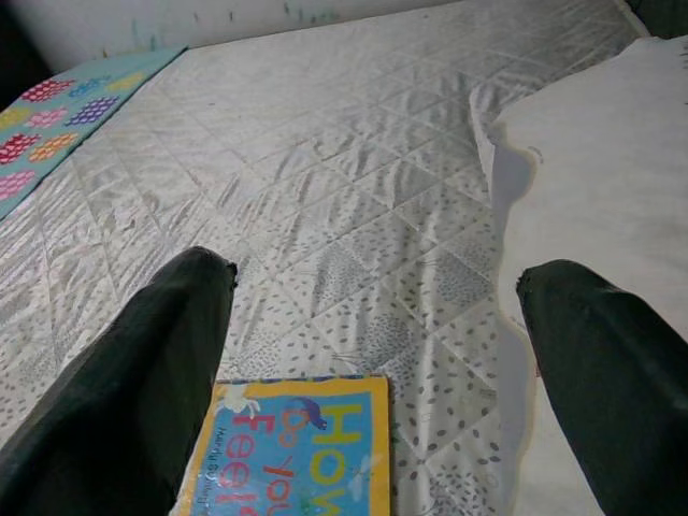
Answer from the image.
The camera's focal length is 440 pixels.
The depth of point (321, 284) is 22.2 in.
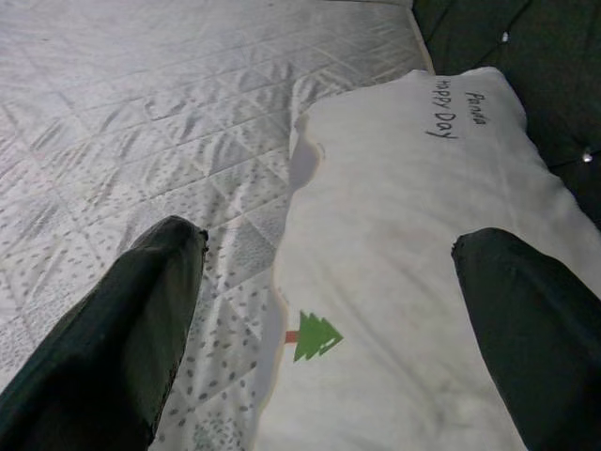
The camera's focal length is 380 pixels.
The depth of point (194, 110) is 29.7 in.
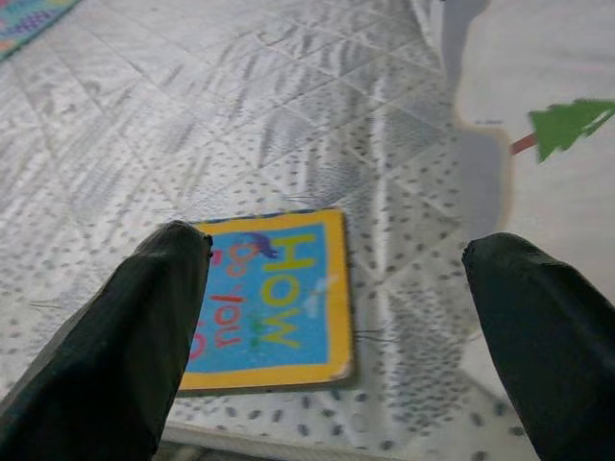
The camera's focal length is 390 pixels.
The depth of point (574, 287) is 2.7 in.
